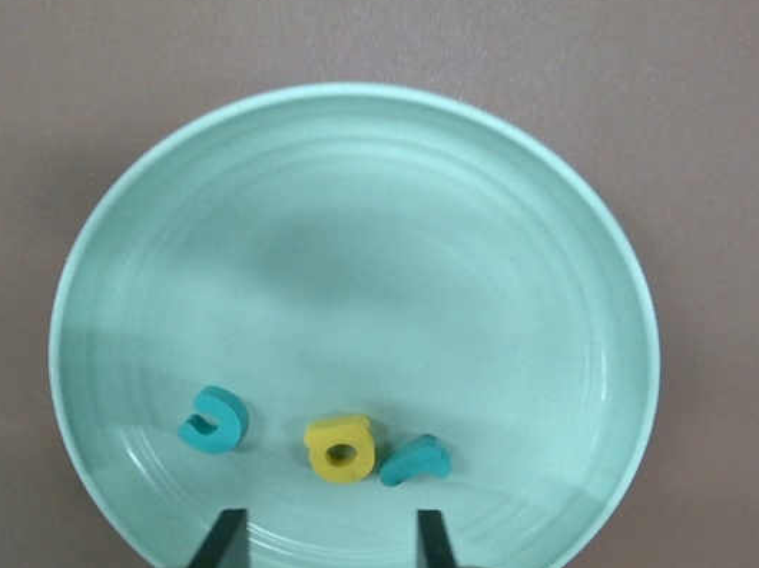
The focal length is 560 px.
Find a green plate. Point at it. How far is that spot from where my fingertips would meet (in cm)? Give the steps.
Where the fingertips would meet: pixel (330, 537), depth ≈ 16.4 cm
Green plate: pixel (361, 236), depth ≈ 18.5 cm
Ahead = object depth − fingertip depth = 18.5 − 16.4 = 2.1 cm
Right of the fingertips ≈ 0.9 cm
Down from the fingertips ≈ -9.3 cm
Total distance = √(ahead² + right² + down²) = √(2.1² + 0.9² + (-9.3)²) = 9.6 cm
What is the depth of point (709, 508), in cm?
22.4
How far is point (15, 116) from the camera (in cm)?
18.0
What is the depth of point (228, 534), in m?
0.142
